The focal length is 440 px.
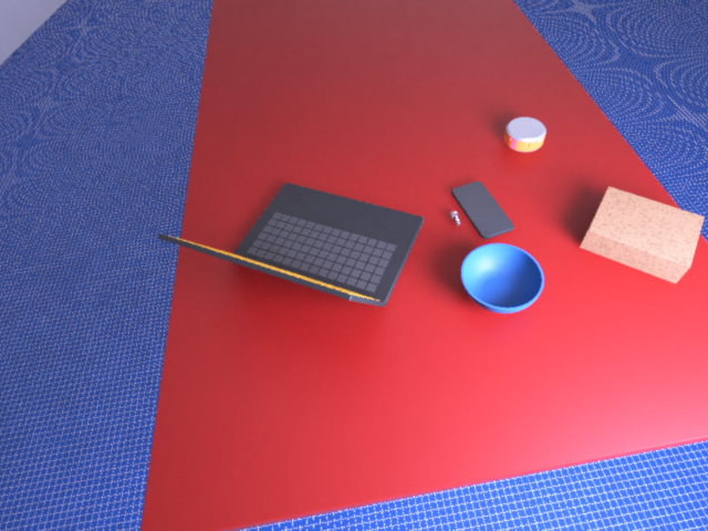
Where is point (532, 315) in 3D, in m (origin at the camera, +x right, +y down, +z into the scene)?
(0.297, 0.083, 0.715)

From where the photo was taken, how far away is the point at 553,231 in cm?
81.3

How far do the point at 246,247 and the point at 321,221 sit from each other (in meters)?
0.153

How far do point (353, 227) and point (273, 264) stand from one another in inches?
6.64

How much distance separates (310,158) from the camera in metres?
1.009

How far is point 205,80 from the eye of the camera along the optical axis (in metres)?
1.256

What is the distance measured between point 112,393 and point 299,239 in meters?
1.285

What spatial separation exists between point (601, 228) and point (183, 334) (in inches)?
29.43

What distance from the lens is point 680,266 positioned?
2.265 ft

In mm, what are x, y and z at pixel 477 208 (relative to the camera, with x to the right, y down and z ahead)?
(244, -113, 856)

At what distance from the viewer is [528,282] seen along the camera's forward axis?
0.733 m

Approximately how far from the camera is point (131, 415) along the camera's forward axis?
163.6 centimetres

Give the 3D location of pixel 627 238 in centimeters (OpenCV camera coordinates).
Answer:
(46.7, -4.7, 72.7)

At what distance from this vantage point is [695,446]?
53.60 inches

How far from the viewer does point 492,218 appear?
83.7cm

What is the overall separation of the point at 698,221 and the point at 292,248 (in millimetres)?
721

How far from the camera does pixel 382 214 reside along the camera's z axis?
34.19 inches

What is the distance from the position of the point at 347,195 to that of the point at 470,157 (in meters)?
0.287
